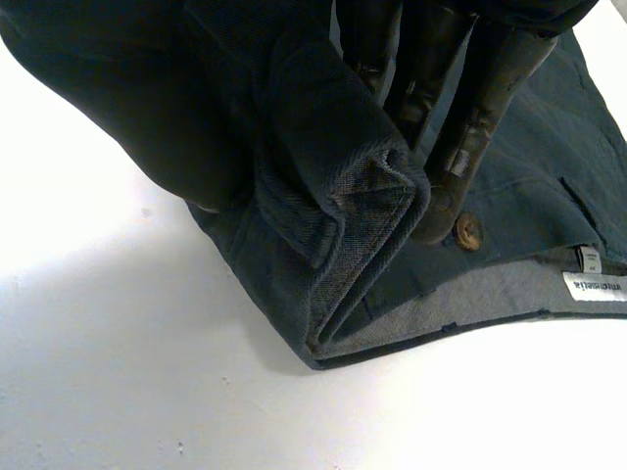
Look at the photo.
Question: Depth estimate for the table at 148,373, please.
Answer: 12.8 cm

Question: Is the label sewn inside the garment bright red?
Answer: No, the label is white.

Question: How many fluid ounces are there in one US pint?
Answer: There are 16 US fluid ounces in one US pint.

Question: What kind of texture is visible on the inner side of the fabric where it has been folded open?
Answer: The inner side shows a woven texture with fine, lighter threads.

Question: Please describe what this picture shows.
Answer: Black robotic fingers are gripping a dark blue garment that lies on a white surface.

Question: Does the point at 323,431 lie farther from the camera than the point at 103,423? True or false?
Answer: true

